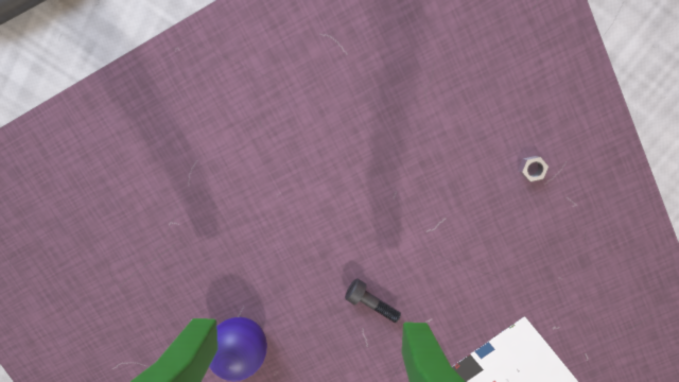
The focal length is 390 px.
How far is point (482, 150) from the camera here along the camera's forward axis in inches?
6.89

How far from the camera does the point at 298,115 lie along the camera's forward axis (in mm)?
175

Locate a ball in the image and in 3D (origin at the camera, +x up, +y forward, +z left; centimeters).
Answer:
(239, 349), at (-6.9, 17.1, 4.3)

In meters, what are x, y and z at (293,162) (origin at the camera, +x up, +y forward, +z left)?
(0.013, 0.179, 0.021)

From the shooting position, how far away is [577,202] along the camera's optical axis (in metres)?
0.18

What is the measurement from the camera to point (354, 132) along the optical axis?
0.18m

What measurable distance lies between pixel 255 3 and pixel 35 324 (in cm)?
19.2

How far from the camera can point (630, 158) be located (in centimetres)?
17.3

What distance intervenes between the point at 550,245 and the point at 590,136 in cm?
5.2

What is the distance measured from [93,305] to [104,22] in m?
0.13

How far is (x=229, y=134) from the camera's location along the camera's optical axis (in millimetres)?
178

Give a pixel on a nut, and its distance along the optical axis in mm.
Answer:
[540,171], 173 mm

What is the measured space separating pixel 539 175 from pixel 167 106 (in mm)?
167

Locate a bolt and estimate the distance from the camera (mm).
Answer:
(370,299), 182 mm

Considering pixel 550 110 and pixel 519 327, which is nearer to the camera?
pixel 550 110

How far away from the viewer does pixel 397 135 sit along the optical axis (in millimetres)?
175

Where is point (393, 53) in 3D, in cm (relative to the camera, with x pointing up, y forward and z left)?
(5.9, 16.8, -2.3)

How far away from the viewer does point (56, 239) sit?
0.19 meters

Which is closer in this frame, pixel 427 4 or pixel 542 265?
pixel 427 4
